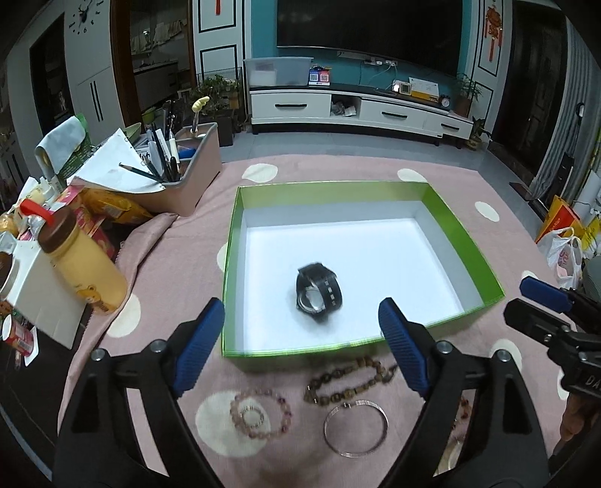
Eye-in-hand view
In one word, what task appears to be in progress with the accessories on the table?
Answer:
Sorting
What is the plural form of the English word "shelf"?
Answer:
The plural form of "shelf" is "shelves".
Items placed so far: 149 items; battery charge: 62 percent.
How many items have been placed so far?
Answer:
So far, 149 items have been placed.
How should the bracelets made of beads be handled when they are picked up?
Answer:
Gently, without pulling the beads.
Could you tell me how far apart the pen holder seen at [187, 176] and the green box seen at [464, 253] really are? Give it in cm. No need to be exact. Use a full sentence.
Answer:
The direct distance between the pen holder seen at [187, 176] and the green box seen at [464, 253] works out to 41 cm.
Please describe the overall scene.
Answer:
A table covered with a pink cloth with pale dots holds an open box with green edges, and a dark wristwatch lies inside it. Several bracelets rest on the cloth near the black gripper arms with blue pads. In the background, a television hangs on a teal wall above a white cabinet.
